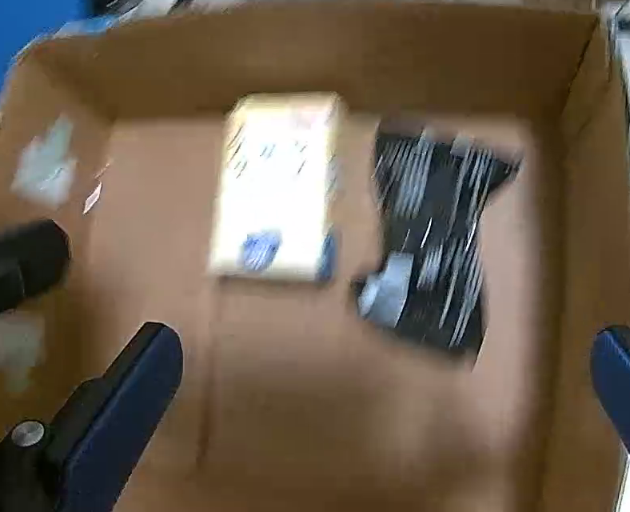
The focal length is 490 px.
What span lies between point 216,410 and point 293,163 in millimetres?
137

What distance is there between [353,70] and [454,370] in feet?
0.481

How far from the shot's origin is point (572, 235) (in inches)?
7.72

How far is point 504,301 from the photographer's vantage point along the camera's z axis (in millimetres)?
218

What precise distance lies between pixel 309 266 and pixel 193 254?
0.093m

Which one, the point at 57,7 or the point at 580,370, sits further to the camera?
the point at 57,7

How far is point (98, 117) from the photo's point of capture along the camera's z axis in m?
0.299

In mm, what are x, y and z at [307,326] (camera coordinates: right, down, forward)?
(-4, 36, 248)

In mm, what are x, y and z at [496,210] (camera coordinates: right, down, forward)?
(86, -21, 224)

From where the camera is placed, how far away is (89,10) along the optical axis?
679 millimetres

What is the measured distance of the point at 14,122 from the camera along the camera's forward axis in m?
0.243

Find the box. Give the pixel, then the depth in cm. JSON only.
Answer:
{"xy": [596, 220], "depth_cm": 16.4}

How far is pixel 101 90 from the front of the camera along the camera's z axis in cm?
26.7

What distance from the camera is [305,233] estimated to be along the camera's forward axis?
0.212 m

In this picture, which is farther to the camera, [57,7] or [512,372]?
[57,7]

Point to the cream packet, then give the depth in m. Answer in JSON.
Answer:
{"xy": [281, 188], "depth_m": 0.216}

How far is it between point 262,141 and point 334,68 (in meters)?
0.047

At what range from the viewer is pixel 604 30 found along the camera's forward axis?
0.138 metres

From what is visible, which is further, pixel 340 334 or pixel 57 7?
pixel 57 7

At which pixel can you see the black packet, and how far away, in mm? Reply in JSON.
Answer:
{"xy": [436, 236], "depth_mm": 207}
